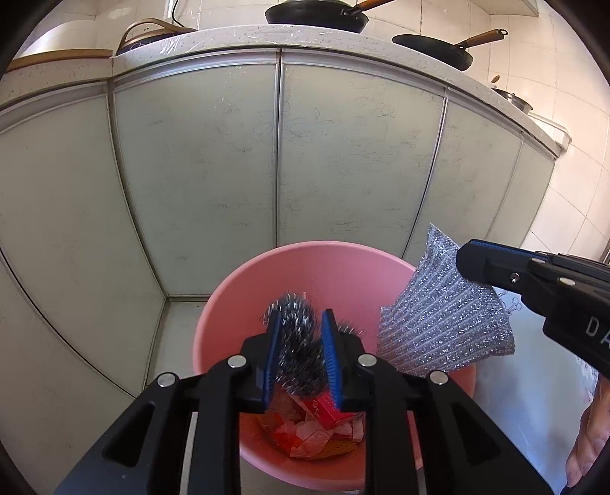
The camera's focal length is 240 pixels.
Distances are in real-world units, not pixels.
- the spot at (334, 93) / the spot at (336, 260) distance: 0.367 meters
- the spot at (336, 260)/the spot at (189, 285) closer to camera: the spot at (336, 260)
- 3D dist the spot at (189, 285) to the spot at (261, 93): 0.577 meters
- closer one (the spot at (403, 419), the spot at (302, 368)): the spot at (403, 419)
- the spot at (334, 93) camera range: 0.391 meters
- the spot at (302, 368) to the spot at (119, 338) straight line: 0.516 meters
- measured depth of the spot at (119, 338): 0.397 meters
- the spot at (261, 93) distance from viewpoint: 0.374 meters
